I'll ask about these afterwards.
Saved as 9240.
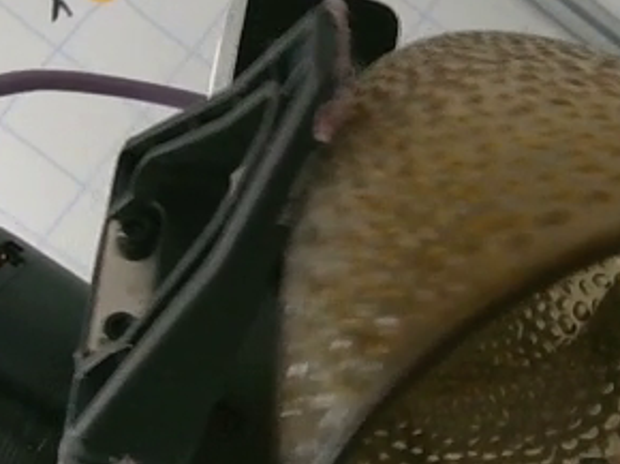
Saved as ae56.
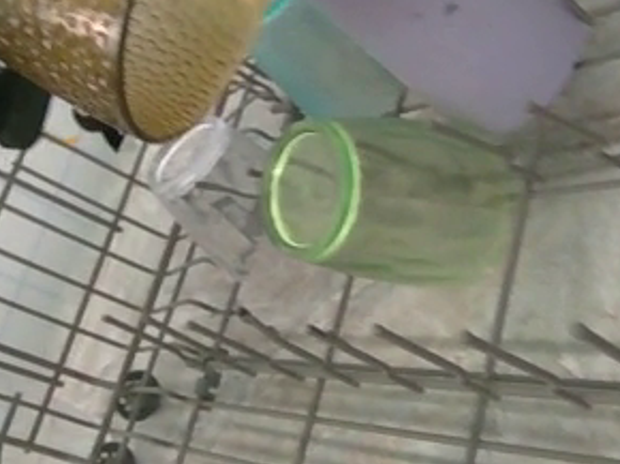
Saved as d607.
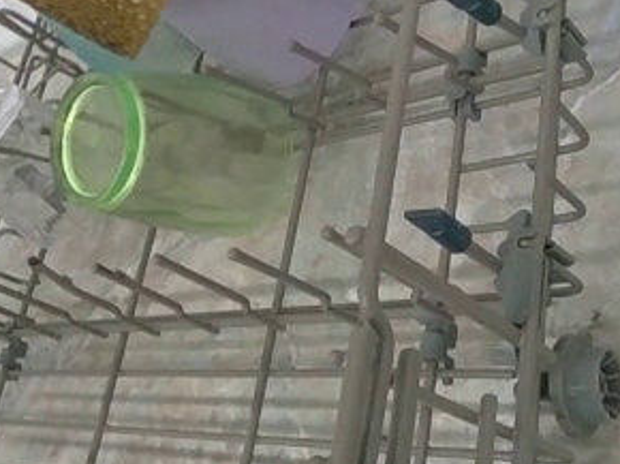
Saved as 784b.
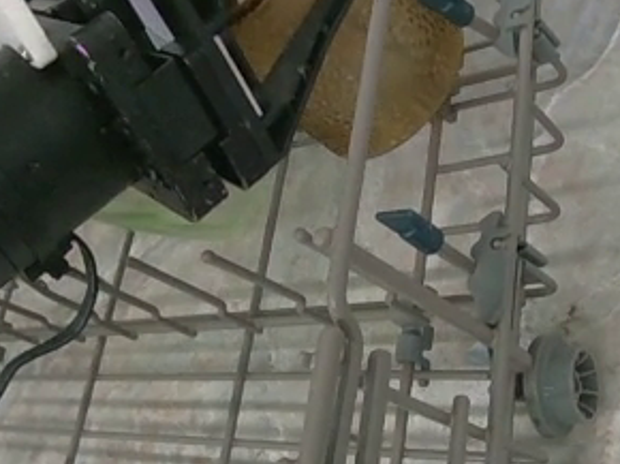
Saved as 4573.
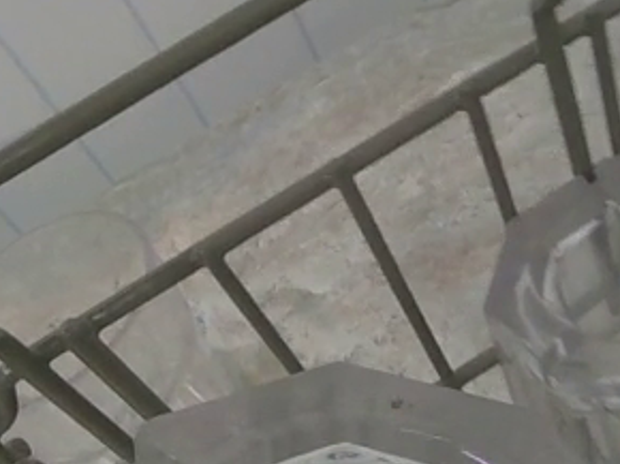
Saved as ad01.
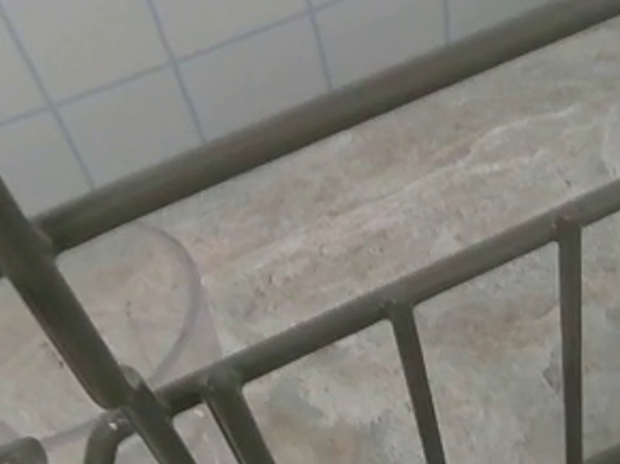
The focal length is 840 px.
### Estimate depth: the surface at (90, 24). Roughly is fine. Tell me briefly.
The surface at (90, 24) sits about 439 millimetres away.

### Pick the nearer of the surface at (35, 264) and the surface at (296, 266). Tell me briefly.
Should be the surface at (35, 264).

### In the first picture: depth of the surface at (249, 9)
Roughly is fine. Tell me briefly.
Estimated at 204 millimetres.

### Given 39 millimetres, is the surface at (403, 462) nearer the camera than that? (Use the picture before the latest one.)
no

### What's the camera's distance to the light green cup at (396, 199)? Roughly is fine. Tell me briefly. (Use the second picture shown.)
Somewhere near 362 millimetres.

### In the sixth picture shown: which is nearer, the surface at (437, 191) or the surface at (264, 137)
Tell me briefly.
The surface at (264, 137) is nearer the lens.

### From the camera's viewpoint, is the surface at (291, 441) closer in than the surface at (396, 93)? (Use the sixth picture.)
no

